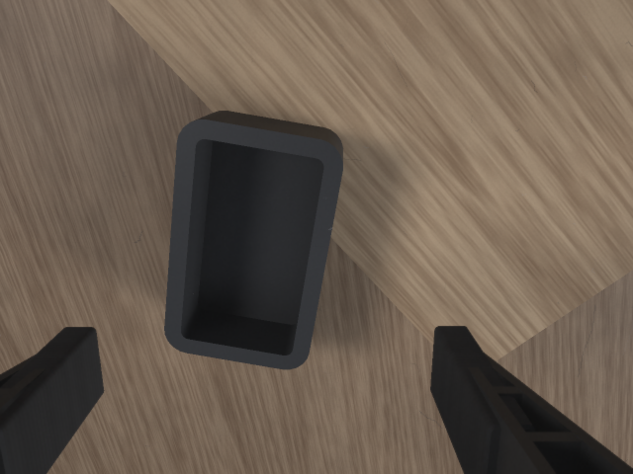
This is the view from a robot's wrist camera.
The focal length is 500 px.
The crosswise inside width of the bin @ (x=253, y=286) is 5.0 cm.
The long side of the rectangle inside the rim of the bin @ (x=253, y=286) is 8.9 cm.
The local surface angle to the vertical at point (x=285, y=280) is 90°.
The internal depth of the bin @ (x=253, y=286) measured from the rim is 2.7 cm.
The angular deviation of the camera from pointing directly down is 20°.
